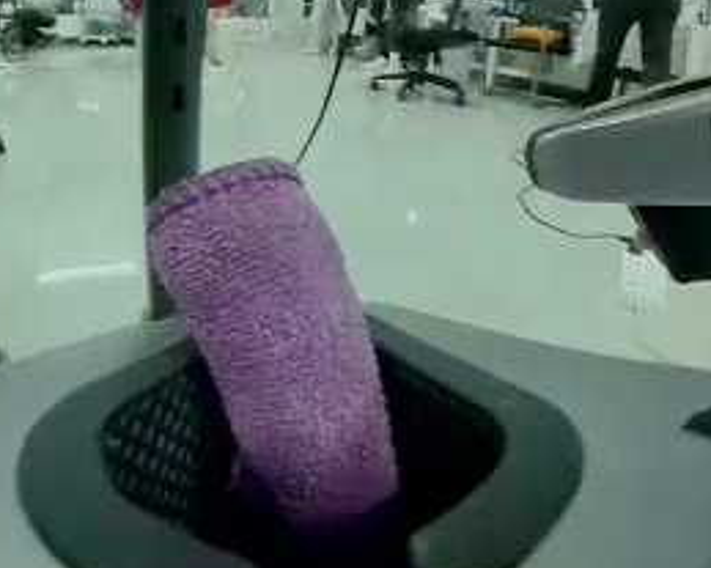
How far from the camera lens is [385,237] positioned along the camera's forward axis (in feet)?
3.101

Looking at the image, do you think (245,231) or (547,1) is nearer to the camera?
(245,231)

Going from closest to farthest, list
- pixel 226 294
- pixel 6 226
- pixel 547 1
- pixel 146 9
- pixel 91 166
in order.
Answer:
pixel 226 294
pixel 146 9
pixel 6 226
pixel 91 166
pixel 547 1

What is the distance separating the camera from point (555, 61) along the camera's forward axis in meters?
3.143

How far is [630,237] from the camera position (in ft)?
3.455

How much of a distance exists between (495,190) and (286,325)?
1.300 meters

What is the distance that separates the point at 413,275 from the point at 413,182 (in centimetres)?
52.4

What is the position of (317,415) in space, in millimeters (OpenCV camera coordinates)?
(-7, 26, 86)

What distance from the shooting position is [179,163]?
12.06 inches

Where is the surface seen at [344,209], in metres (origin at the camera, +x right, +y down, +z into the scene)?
(-0.025, -0.179, 1.037)

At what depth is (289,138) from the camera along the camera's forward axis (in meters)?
1.520

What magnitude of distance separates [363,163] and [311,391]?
1334mm

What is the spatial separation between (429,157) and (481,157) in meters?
0.224

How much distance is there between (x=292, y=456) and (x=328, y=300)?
3.2cm

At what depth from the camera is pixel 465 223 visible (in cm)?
104.8

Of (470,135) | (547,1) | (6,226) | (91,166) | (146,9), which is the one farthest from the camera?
(547,1)

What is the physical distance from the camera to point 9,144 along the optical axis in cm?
105.8

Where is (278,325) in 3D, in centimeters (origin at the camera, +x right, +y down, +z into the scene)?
(-1.4, 0.8, 8.3)

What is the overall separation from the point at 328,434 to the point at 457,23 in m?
2.849

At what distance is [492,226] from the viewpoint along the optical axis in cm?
104.9

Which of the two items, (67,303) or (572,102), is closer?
(67,303)

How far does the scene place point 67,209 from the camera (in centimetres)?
82.1

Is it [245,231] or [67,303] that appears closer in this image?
[245,231]
